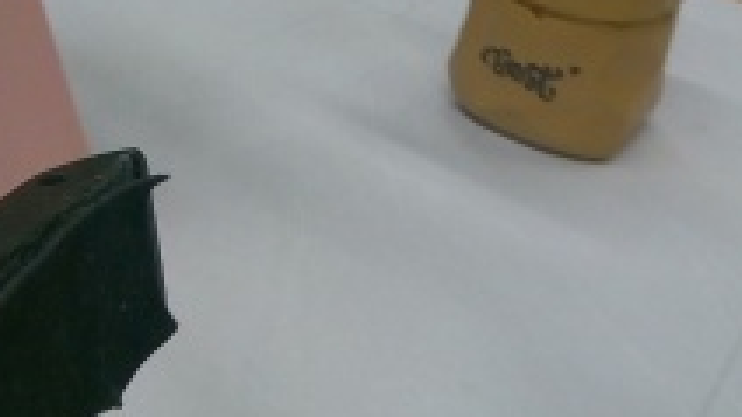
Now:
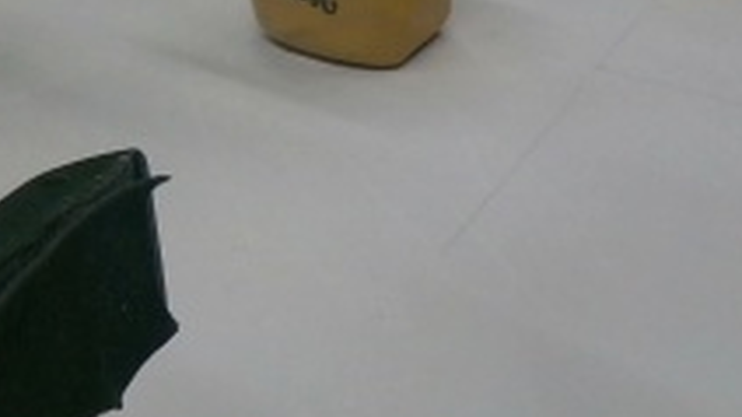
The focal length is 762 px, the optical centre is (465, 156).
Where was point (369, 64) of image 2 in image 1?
[574, 154]
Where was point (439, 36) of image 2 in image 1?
[645, 127]
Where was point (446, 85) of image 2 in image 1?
[661, 189]
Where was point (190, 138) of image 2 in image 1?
[394, 231]
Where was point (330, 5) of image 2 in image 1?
[548, 91]
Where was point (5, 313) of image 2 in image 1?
on the gripper
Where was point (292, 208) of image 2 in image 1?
[518, 338]
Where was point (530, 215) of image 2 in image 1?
out of view
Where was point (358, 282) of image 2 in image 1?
out of view
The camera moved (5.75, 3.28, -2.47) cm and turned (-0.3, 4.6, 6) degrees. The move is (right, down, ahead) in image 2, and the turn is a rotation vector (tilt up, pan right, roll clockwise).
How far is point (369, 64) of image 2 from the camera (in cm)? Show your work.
In image 1: (574, 154)
Lens distortion: small
Corrected for the turn = (574, 154) rotated by (0.3, -4.6, -6) degrees = (511, 142)
Shift in x = 511 - 369 = 142 px
Pixels from centre = 511 - 465 = 46 px
Depth = (focal length · move right - pixels from centre · move ahead) / shift = (762 · 5.75 - 46 · (-2.47)) / 142 = (4381.5 - (-113.62)) / 142 = 4495.12 / 142 = 31.7 cm
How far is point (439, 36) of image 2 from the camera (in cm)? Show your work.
In image 1: (645, 127)
Lens distortion: small
Corrected for the turn = (645, 127) rotated by (0.3, -4.6, -6) degrees = (577, 108)
Shift in x = 577 - 439 = 138 px
Pixels from centre = 577 - 465 = 112 px
Depth = (focal length · move right - pixels from centre · move ahead) / shift = (762 · 5.75 - 112 · (-2.47)) / 138 = (4381.5 - (-276.64)) / 138 = 4658.14 / 138 = 33.8 cm
